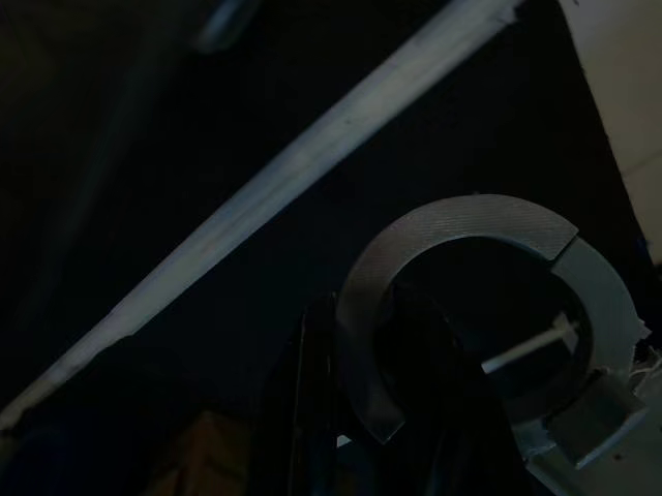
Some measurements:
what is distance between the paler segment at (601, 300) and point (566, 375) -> ~1.9 cm
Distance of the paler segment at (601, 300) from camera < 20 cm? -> yes
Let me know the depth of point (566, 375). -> The camera is 9.3 cm from point (566, 375).
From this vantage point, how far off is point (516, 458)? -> Depth: 6.2 cm.
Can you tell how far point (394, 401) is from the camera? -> Its depth is about 8.7 cm.
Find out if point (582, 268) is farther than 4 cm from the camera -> yes
